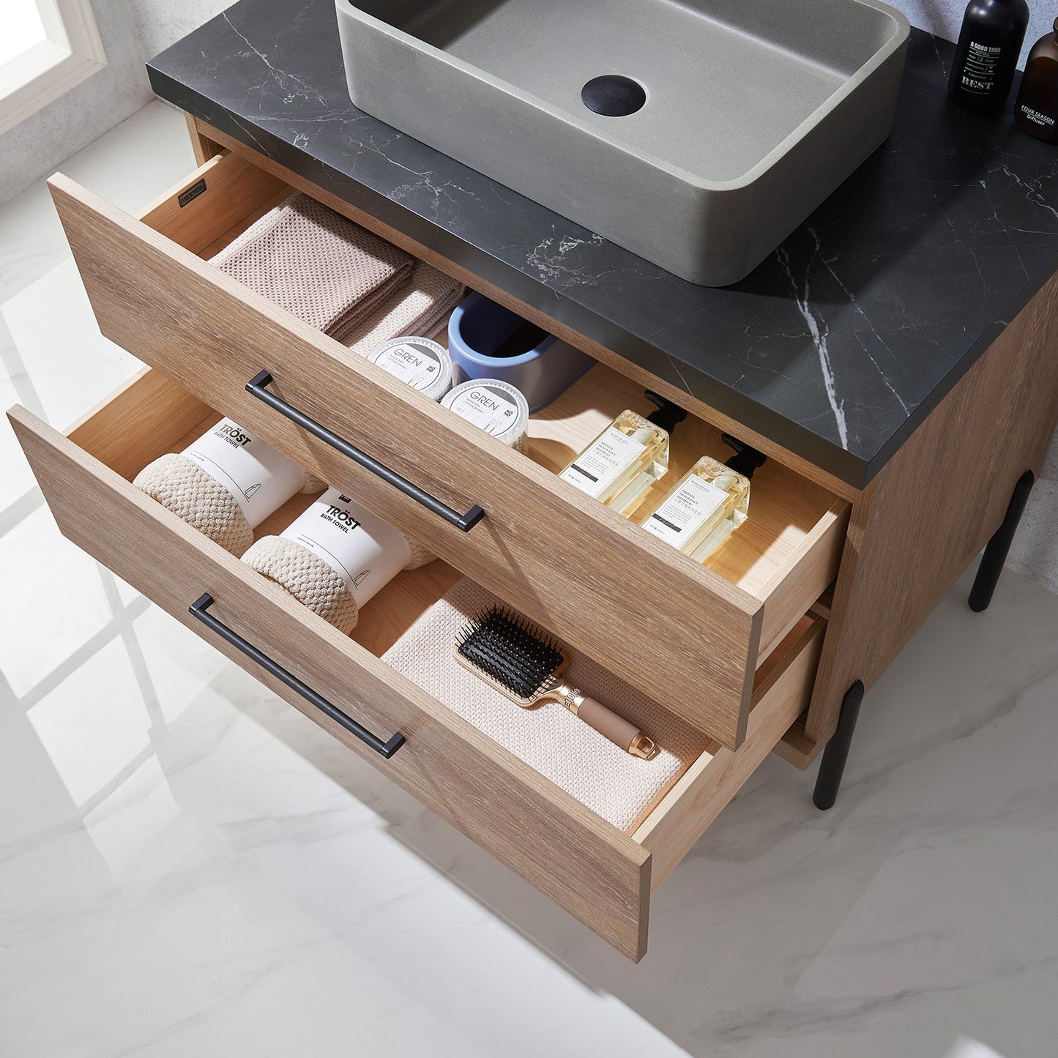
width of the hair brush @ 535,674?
0.08 m
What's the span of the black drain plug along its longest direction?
0.06 m
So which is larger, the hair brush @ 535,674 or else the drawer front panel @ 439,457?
the drawer front panel
